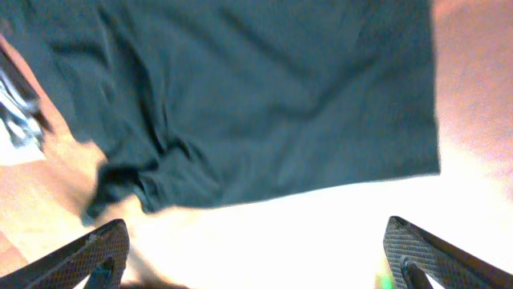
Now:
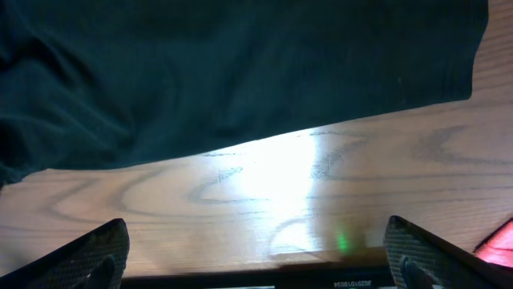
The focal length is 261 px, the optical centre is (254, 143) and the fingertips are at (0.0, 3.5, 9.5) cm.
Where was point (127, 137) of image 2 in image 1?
[219, 190]
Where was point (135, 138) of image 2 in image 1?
[223, 190]
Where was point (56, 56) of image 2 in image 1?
[187, 147]
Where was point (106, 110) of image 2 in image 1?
[208, 174]
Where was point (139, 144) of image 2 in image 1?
[226, 194]
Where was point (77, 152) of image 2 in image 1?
[190, 196]
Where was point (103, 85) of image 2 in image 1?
[209, 162]
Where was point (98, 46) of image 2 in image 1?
[208, 143]
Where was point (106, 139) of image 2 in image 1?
[207, 190]
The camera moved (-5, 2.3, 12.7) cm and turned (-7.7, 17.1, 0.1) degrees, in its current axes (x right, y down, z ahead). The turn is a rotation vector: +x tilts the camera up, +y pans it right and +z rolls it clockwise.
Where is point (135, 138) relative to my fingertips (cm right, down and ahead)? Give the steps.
Match in image 1: (223, 190)
Lens distortion: small
Corrected for the turn = (223, 190) rotated by (7.7, -17.1, -0.1) degrees = (140, 157)
Disparity in y = 157 - 138 = 19 px
Pixels from centre = 157 - 143 = 14 px
Depth = (focal length × move down - pixels from centre × move ahead) / disparity = (261 × 2.3 - 14 × 12.7) / 19 = (600.3 - 177.8) / 19 = 422.5 / 19 = 22.2 cm
Right of the camera = (x - centre x) × depth / focal length = (135 - 254) × 22.2 / 261 = -10.1 cm
Down from the camera = (y - centre y) × depth / focal length = (138 - 143) × 22.2 / 261 = -0.4 cm
From the fingertips = (right, down, depth) - fingertips = (-10.1, -0.4, 22.2) - (0.0, 3.5, 9.5) = (-10.1, -3.9, 12.7) cm
Between the fingers? no
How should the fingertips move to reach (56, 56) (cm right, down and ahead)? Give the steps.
Match in image 1: (187, 147)
Lens distortion: small
Corrected for the turn = (187, 147) rotated by (7.7, -17.1, -0.1) degrees = (93, 110)
Disparity in y = 110 - 56 = 54 px
Pixels from centre = 110 - 143 = -33 px
Depth = (focal length × move down - pixels from centre × move ahead) / disparity = (261 × 2.3 - (-33) × 12.7) / 54 = (600.3 - (-419.1)) / 54 = 1019.4 / 54 = 18.9 cm
Right of the camera ≈ -14.5 cm
Down from the camera ≈ -6.4 cm
From the fingertips = (right, down, depth) - fingertips = (-14.5, -6.4, 18.9) - (0.0, 3.5, 9.5) = (-14.5, -9.9, 9.4) cm
Between the fingers? no
